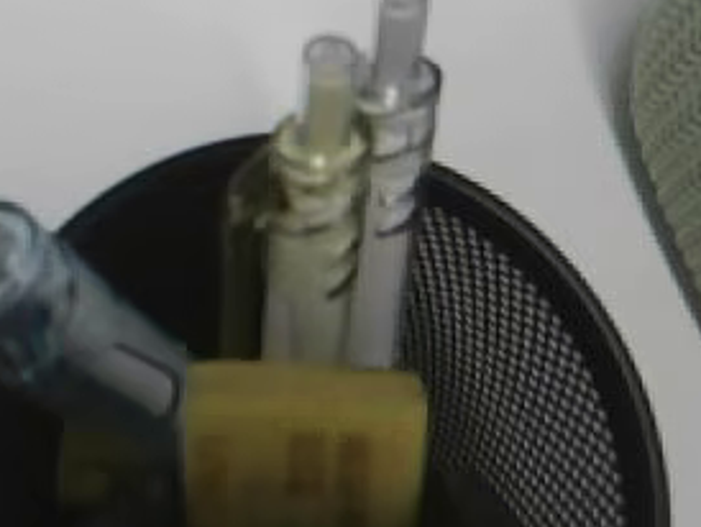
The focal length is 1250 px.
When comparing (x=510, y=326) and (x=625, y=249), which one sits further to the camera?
(x=625, y=249)

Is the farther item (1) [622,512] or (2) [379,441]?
(1) [622,512]

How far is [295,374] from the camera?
11.5cm

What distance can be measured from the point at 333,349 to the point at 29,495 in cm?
3.8

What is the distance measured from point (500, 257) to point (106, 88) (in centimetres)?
11.6

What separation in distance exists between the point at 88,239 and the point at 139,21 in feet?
0.40

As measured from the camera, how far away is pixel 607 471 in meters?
0.15

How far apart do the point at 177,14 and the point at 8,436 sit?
13.9 cm

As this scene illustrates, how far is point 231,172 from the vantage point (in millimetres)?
148

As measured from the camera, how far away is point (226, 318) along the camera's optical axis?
0.479 ft

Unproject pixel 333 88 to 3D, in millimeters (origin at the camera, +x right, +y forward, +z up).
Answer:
(-2, 122, 17)

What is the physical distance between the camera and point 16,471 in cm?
13.4

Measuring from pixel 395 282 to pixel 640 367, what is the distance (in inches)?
5.06

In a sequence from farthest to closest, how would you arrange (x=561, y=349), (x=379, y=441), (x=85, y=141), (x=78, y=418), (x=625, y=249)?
(x=625, y=249) → (x=85, y=141) → (x=561, y=349) → (x=78, y=418) → (x=379, y=441)

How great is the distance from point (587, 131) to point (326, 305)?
14.7 centimetres

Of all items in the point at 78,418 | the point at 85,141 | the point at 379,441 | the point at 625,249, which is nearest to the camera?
the point at 379,441

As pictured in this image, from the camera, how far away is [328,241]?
0.437 feet

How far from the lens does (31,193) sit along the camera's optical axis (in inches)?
9.30

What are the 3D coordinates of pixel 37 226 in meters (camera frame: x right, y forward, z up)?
(-0.029, 0.117, 0.003)

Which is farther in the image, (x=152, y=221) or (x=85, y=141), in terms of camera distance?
(x=85, y=141)

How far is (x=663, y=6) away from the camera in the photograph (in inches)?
9.57

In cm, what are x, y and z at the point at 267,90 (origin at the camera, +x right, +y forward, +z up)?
(-1.7, 25.5, 3.5)

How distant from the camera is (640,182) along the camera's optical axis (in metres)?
0.27
